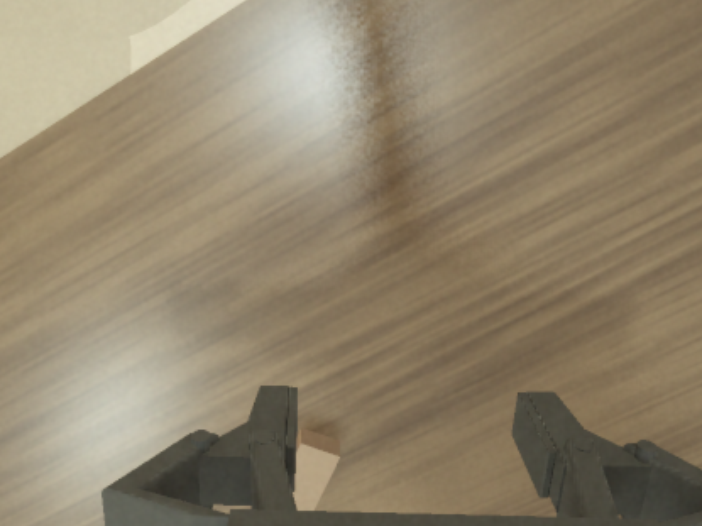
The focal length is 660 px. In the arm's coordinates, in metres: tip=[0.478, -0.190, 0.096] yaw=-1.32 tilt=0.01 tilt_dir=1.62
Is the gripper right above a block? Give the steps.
Block: at (313, 467)
Where the gripper would land: (384, 305)
Offset right in the image ≈ -0.025 m
Offset up in the image ≈ -0.067 m
Image right, in the arm's axes = (cos(yaw), sin(yaw)) = (cos(-1.32), sin(-1.32)) = (0.248, -0.969)
Image up, in the arm's axes = (-sin(yaw), cos(yaw)) = (0.969, 0.248)
Move = offset right * image right + offset up * image up = -0.025 * (0.248, -0.969) + (-0.067) * (0.969, 0.248) = (-0.071, 0.008) m
Target = tip + move = (0.478, -0.190) + (-0.071, 0.008) = (0.407, -0.182) m
Length of the move = sqrt((-0.071)^2 + 0.008^2) = 0.071 m
Lined up (within 0.02 m)? 0.071 >= 0.02, so no
